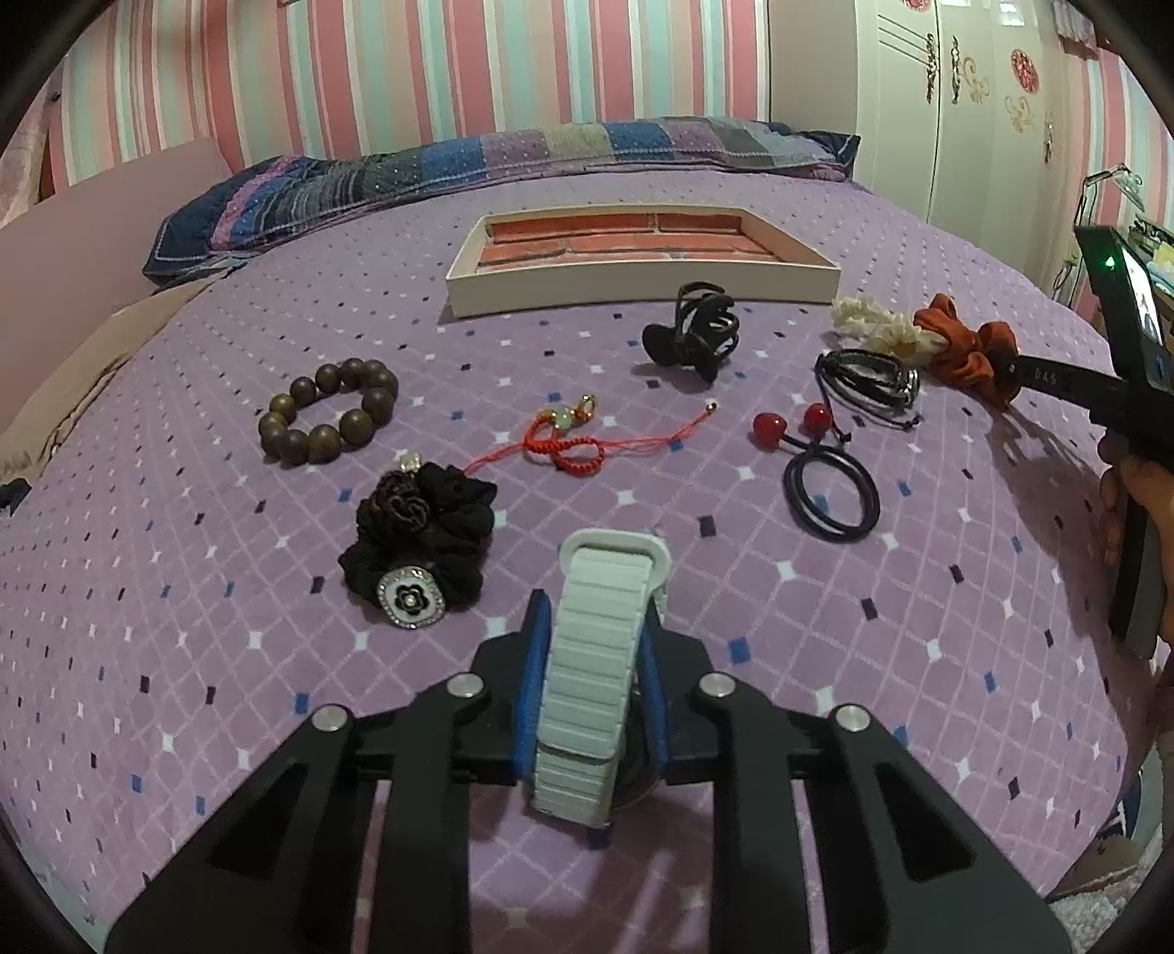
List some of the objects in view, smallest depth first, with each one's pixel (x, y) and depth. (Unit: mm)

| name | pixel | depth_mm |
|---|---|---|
| black flower scrunchie | [435, 518] | 156 |
| black cord bracelet | [802, 505] | 171 |
| brown bead bracelet | [323, 444] | 208 |
| black hair tie | [880, 387] | 211 |
| red string bracelet | [544, 437] | 215 |
| black hair tie | [704, 335] | 229 |
| white shallow box | [800, 274] | 320 |

